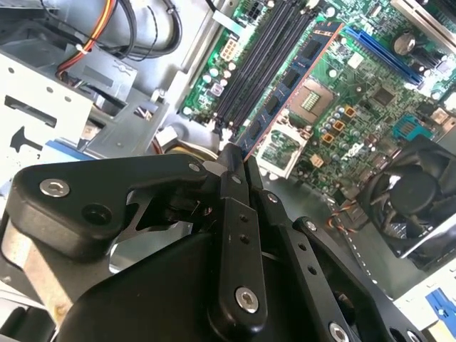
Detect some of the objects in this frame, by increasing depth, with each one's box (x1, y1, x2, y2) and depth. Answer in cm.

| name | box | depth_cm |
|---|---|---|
| blue plastic part | [46, 140, 95, 162] | 16.9 |
| orange and yellow wire | [56, 0, 116, 78] | 22.7 |
| black cable bundle | [0, 20, 83, 48] | 24.0 |
| black cooling fan | [358, 136, 456, 269] | 25.5 |
| black cable bundle | [41, 0, 183, 61] | 26.7 |
| blue plastic part | [393, 114, 433, 141] | 31.2 |
| green motherboard | [181, 0, 456, 198] | 31.5 |
| orange and yellow wire | [326, 200, 358, 233] | 32.6 |

